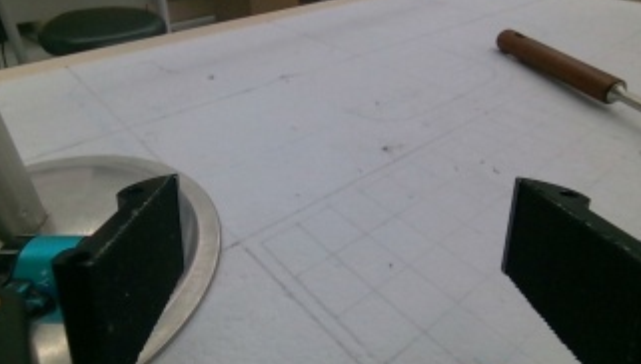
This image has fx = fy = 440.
Distance of the point at (472, 301) from the lens? (in mm) Number only.
=> 164
Length of the straight line joining the point at (422, 157) and the point at (404, 141)? (in mm) Number only.
=> 18
So how far away from us is the point at (404, 141) in this picture? (in mm) Number only.
=> 257
What's the camera's distance to the point at (208, 263)? (in mm) Number only.
=> 172
Can you estimate how far the point at (472, 301) is from the point at (208, 263)? (in mm) Number only.
=> 103
what is distance of the point at (412, 133) to the camera
(in mm) Number only.
=> 266
